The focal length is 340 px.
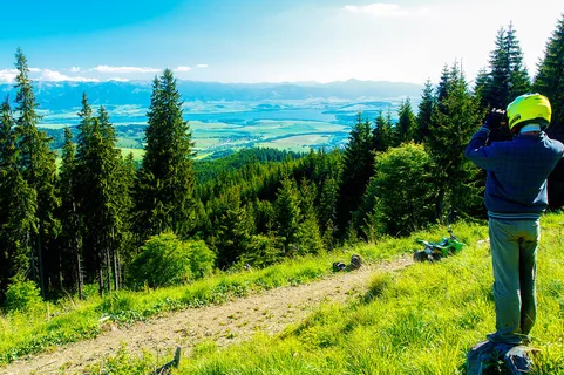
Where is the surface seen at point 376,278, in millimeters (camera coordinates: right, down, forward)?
(2074, 1983, 7736)

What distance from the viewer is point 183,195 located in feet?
86.3

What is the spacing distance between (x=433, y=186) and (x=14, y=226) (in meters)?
30.0

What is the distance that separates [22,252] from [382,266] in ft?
98.3

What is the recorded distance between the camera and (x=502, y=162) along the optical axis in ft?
11.0

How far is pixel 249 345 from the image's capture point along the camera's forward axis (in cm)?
596

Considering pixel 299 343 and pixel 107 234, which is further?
pixel 107 234

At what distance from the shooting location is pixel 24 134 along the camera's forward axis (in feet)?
73.8

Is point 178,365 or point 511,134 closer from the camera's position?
point 511,134

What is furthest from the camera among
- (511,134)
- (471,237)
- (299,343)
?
(471,237)

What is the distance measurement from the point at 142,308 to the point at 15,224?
21.6 meters

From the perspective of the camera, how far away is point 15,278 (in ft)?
87.5

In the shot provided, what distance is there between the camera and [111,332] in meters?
8.09

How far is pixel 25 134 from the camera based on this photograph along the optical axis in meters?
22.5

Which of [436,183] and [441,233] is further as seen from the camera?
[436,183]

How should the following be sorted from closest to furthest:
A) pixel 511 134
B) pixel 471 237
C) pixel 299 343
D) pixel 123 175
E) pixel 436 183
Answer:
1. pixel 511 134
2. pixel 299 343
3. pixel 471 237
4. pixel 436 183
5. pixel 123 175

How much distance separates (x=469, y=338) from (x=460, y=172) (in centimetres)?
2092

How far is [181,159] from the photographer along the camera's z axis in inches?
1014

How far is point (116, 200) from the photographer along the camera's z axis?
26.1 metres

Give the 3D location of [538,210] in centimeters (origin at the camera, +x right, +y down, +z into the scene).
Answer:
(240, 21, 333)

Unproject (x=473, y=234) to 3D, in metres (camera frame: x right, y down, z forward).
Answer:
(6.60, 1.62, 12.24)

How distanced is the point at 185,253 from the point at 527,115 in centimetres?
2066

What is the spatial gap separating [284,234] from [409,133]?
18.8 metres
